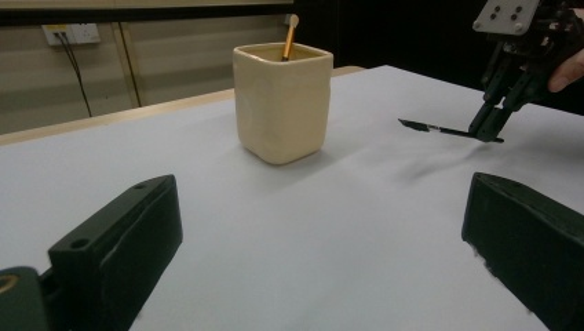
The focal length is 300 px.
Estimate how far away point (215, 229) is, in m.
0.236
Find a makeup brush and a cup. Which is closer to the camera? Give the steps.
Makeup brush: pixel (295, 18), depth ≈ 32.9 cm
Cup: pixel (283, 88), depth ≈ 26.7 cm
Compare the depths: 26.7 < 32.9
Closer to the camera: cup
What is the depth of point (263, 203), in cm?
26.5
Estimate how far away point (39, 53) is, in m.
1.085
